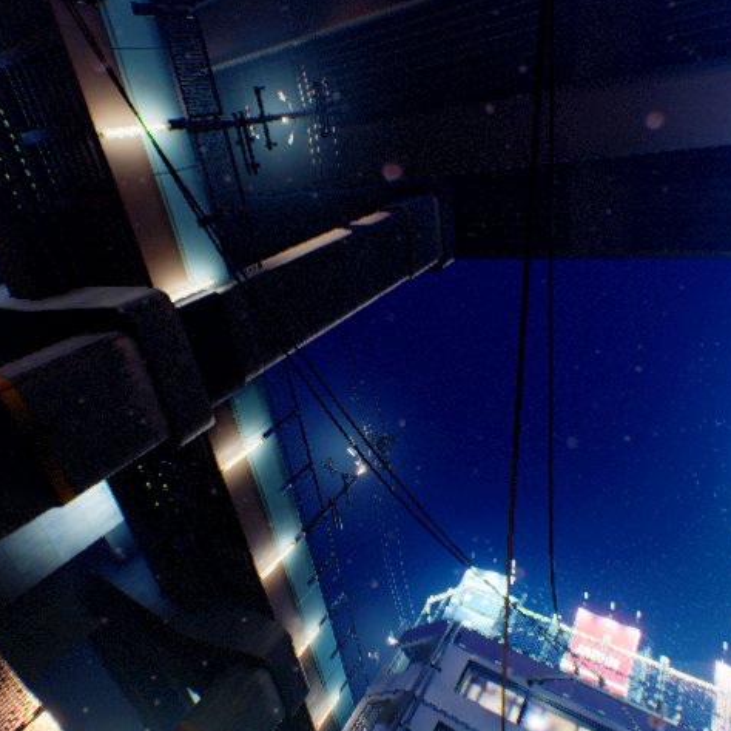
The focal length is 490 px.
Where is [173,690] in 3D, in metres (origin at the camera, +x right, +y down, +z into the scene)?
(-15.56, 26.30, 38.42)

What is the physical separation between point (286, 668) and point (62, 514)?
11372mm

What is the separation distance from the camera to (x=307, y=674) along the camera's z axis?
21.4 meters

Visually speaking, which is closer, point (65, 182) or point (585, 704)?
point (65, 182)

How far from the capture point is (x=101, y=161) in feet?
41.8

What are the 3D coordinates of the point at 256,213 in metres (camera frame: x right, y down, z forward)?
(-6.62, -9.07, 30.08)

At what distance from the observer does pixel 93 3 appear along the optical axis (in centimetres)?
879

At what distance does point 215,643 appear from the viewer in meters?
18.6

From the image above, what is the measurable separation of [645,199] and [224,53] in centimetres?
2222

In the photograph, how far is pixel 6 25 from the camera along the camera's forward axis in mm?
12034

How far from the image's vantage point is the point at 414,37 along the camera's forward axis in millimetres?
22832

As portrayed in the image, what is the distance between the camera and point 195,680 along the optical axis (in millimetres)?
19049

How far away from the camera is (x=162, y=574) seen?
1994 cm

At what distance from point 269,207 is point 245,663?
23.4 metres

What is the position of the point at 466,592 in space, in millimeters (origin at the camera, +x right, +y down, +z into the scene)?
(5494, 12545, 26660)

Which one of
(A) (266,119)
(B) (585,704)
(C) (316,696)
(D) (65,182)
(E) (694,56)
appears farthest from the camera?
(C) (316,696)

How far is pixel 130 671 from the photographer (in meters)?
36.7

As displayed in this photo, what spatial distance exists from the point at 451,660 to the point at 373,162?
23734mm

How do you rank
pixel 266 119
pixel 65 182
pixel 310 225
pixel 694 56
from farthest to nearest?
pixel 310 225, pixel 694 56, pixel 266 119, pixel 65 182

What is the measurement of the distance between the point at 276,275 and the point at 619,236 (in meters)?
15.0

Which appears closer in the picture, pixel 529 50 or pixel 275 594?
pixel 275 594

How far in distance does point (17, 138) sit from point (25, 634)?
21.3 m

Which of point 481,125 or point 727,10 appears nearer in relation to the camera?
point 727,10
